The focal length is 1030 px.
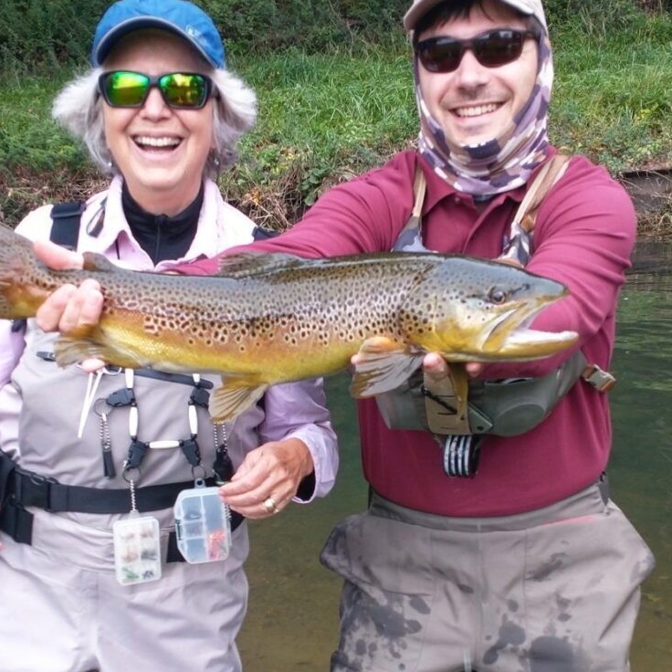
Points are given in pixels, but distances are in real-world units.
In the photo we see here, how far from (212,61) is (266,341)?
0.97 metres

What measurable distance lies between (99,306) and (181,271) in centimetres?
26

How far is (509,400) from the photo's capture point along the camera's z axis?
2.57 metres

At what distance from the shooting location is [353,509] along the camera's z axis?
20.6ft

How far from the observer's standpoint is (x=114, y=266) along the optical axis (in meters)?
2.74

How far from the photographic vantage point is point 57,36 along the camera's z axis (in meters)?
24.6

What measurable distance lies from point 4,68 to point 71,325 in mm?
22903

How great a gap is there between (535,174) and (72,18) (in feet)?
77.6

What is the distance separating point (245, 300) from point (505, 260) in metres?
0.67

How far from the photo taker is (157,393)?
286cm

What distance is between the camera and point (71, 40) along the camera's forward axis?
24.2 m

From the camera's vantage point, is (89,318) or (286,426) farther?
(286,426)

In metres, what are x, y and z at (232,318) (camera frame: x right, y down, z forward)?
(-0.27, -0.05, 2.68)

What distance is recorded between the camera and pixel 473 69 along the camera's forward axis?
9.32ft

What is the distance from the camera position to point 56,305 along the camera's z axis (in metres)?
2.62

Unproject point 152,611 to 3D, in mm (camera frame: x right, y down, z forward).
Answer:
(-507, 760, 2810)

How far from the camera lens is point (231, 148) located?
3.40m

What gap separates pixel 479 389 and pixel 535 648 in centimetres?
74

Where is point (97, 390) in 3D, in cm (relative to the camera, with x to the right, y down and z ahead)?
(-65, 15, 280)
